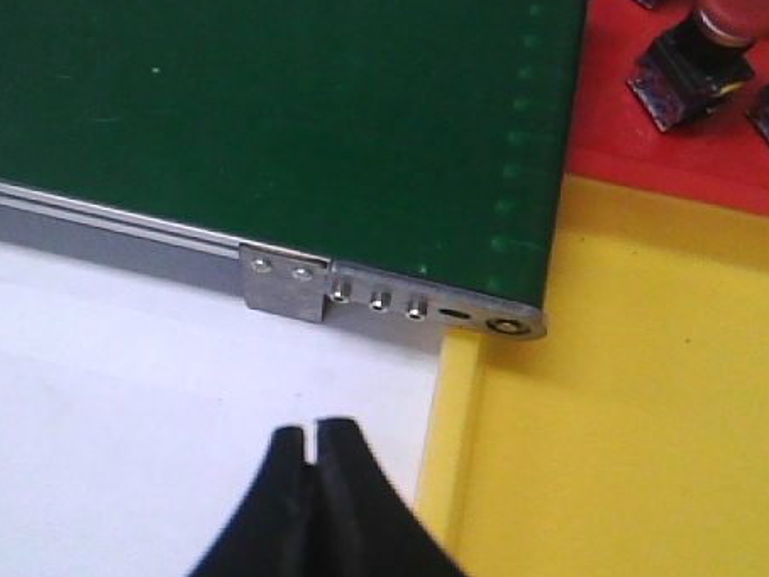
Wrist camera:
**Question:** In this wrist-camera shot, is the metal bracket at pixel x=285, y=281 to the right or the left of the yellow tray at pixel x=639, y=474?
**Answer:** Left.

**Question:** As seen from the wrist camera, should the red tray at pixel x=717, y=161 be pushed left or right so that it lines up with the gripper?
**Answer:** Left.

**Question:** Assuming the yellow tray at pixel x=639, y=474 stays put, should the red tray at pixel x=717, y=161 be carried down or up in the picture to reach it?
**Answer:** Down.

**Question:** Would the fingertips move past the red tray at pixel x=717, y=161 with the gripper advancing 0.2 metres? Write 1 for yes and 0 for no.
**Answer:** 0

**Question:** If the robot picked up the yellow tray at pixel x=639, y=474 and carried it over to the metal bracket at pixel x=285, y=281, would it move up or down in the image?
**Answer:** Up.

